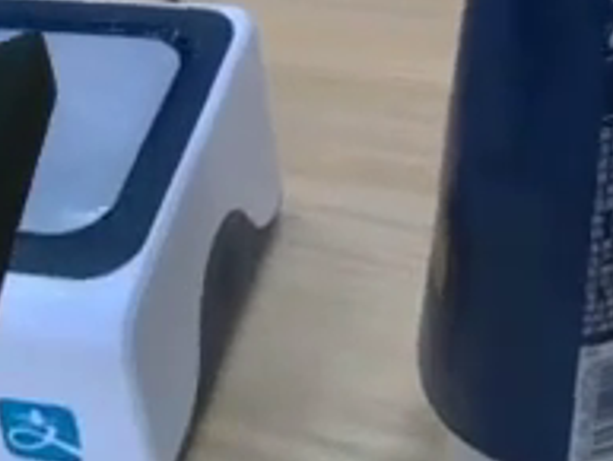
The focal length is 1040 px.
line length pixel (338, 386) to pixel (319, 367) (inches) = 0.3
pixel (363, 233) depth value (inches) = 11.9
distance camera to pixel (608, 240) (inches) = 6.3
